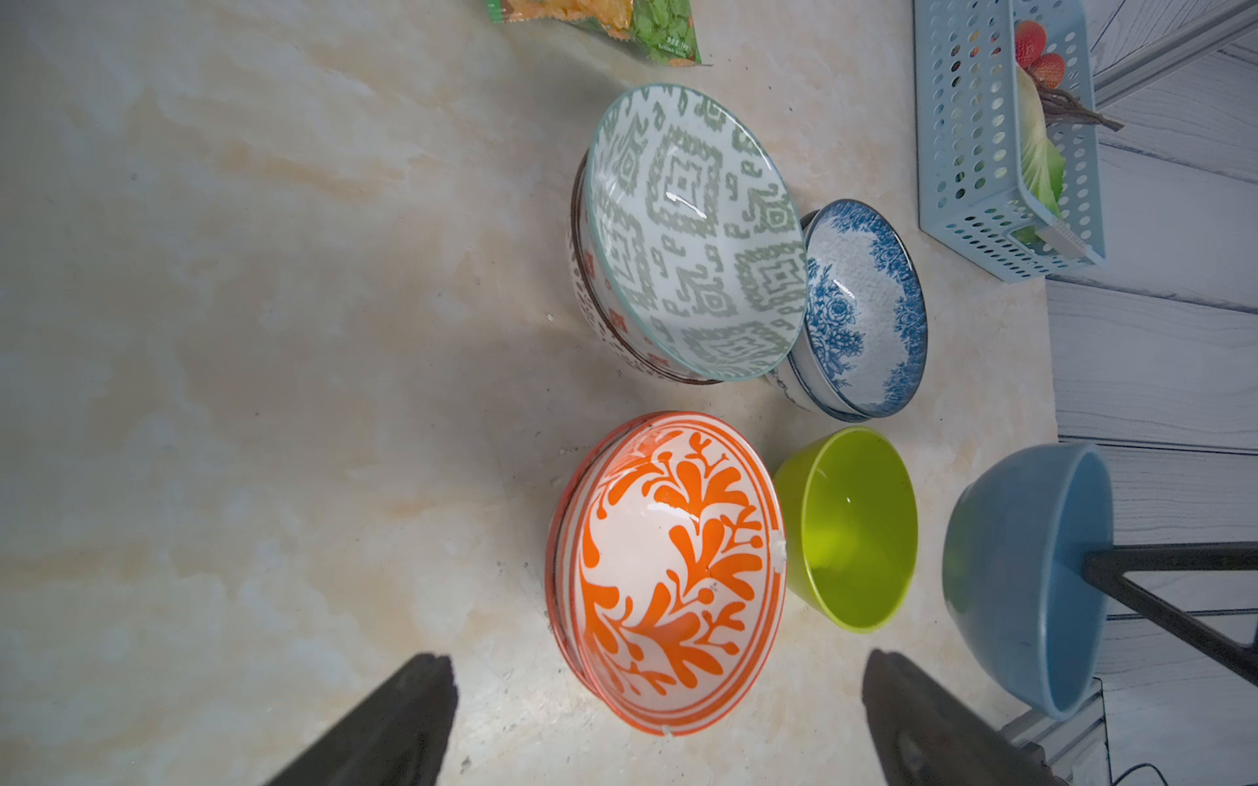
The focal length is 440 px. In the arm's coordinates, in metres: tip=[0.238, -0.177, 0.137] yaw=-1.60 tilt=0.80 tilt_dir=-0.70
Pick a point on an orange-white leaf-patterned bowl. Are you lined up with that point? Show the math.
Orange-white leaf-patterned bowl: at (675, 555)
Going straight down, the gripper lands at: (491, 561)
Error right in the image ≈ 0.084 m
Error up in the image ≈ -0.002 m
Image right, in the arm's axes = (cos(yaw), sin(yaw)) = (cos(-1.60), sin(-1.60)) = (-0.029, -1.000)
Image up, in the arm's axes = (-sin(yaw), cos(yaw)) = (1.000, -0.029)
Move = error right × image right + error up × image up = 0.084 × (-0.029, -1.000) + (-0.002) × (1.000, -0.029) = (-0.004, -0.084) m
New position = tip + move = (0.238, -0.177) + (-0.004, -0.084) = (0.234, -0.261) m
Distance to move = √((-0.004)² + (-0.084)²) = 0.084 m
Lined up (within 0.02 m)? 0.084 ≥ 0.02, so no
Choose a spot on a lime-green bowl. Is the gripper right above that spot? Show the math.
Lime-green bowl: at (845, 486)
Going straight down, the gripper lands at: (491, 561)
Error right in the image ≈ 0.226 m
Error up in the image ≈ 0.028 m
Image right, in the arm's axes = (cos(yaw), sin(yaw)) = (cos(-1.60), sin(-1.60)) = (-0.029, -1.000)
Image up, in the arm's axes = (-sin(yaw), cos(yaw)) = (1.000, -0.029)
Move = error right × image right + error up × image up = 0.226 × (-0.029, -1.000) + 0.028 × (1.000, -0.029) = (0.021, -0.227) m
New position = tip + move = (0.238, -0.177) + (0.021, -0.227) = (0.259, -0.404) m
Distance to move = √(0.021² + (-0.227)²) = 0.228 m
Lined up (within 0.02 m)? 0.228 ≥ 0.02, so no
